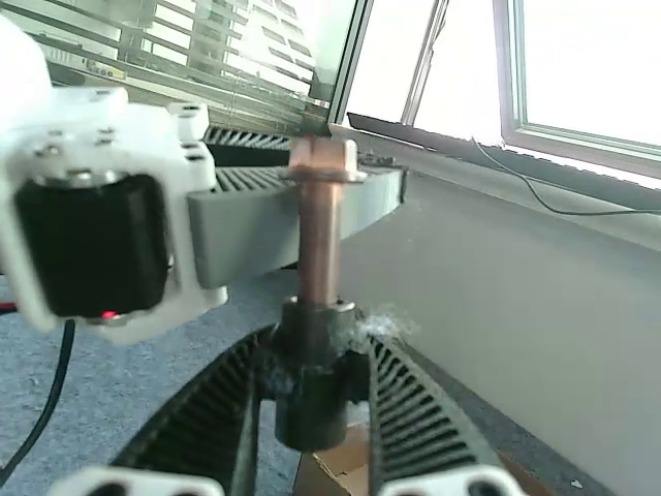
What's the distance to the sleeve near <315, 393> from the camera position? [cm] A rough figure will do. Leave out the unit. 10
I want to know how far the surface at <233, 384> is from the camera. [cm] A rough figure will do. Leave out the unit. 10
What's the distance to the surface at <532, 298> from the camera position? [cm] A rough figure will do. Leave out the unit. 53
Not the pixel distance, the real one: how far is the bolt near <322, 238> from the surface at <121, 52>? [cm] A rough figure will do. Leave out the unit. 60
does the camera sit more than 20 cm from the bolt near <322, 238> no
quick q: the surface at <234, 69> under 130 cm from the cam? yes
